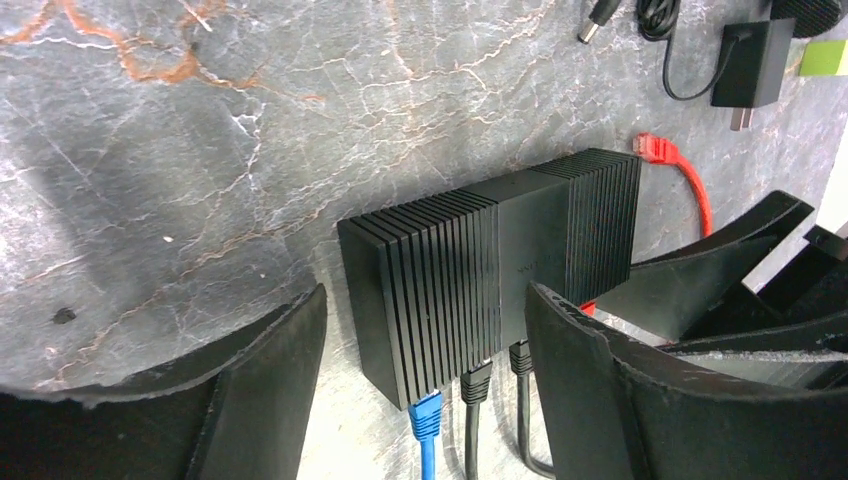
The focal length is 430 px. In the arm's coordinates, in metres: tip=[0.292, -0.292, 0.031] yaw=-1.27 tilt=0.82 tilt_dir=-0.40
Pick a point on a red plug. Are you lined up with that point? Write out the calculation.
Red plug: at (655, 149)
Going straight down, the gripper lands at: (425, 295)
Offset right in the picture ≈ 0.166 m
Offset up in the picture ≈ 0.040 m
Picture right, in the arm's axes = (cos(yaw), sin(yaw)) = (cos(-1.27), sin(-1.27)) = (0.296, -0.955)
Picture up, in the arm's axes = (-sin(yaw), cos(yaw)) = (0.955, 0.296)
Move = offset right × picture right + offset up × picture up = 0.166 × (0.296, -0.955) + 0.040 × (0.955, 0.296) = (0.087, -0.147) m
New position = tip + move = (0.292, -0.292) + (0.087, -0.147) = (0.379, -0.439) m
Distance to move = √(0.087² + (-0.147)²) = 0.171 m
Lined up (within 0.02 m)? 0.171 ≥ 0.02, so no
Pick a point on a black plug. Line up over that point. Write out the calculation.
Black plug: at (755, 42)
Going straight down, the gripper lands at: (425, 295)
Offset right in the picture ≈ 0.230 m
Offset up in the picture ≈ 0.100 m
Picture right, in the arm's axes = (cos(yaw), sin(yaw)) = (cos(-1.27), sin(-1.27)) = (0.296, -0.955)
Picture up, in the arm's axes = (-sin(yaw), cos(yaw)) = (0.955, 0.296)
Move = offset right × picture right + offset up × picture up = 0.230 × (0.296, -0.955) + 0.100 × (0.955, 0.296) = (0.164, -0.190) m
New position = tip + move = (0.292, -0.292) + (0.164, -0.190) = (0.456, -0.482) m
Distance to move = √(0.164² + (-0.190)²) = 0.251 m
Already lined up (within 0.02 m)? 0.251 ≥ 0.02, so no
